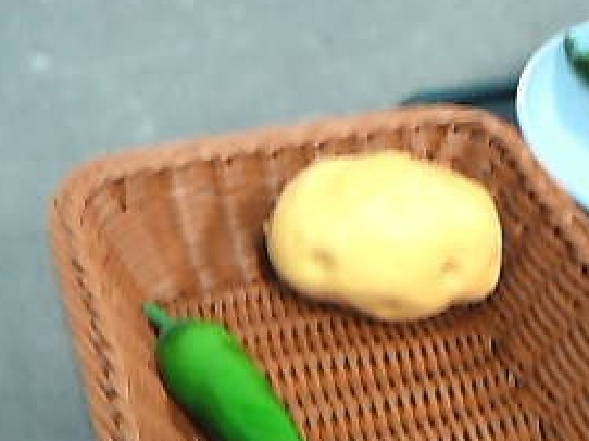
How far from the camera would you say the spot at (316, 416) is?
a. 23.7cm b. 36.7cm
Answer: b.
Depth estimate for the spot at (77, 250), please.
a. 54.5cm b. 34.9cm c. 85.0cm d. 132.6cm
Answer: b.
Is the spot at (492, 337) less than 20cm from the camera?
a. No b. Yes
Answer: a.
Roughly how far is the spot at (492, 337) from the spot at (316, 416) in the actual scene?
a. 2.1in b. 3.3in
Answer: b.
